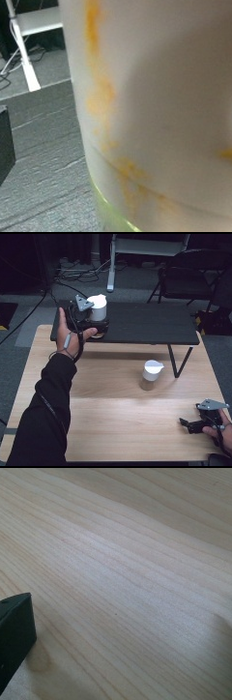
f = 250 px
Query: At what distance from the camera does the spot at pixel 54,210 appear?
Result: 0.35 m.
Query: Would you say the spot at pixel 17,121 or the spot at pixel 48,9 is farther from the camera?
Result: The spot at pixel 48,9.
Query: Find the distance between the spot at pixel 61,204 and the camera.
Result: 0.36 m.
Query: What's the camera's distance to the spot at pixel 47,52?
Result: 2.38 m.
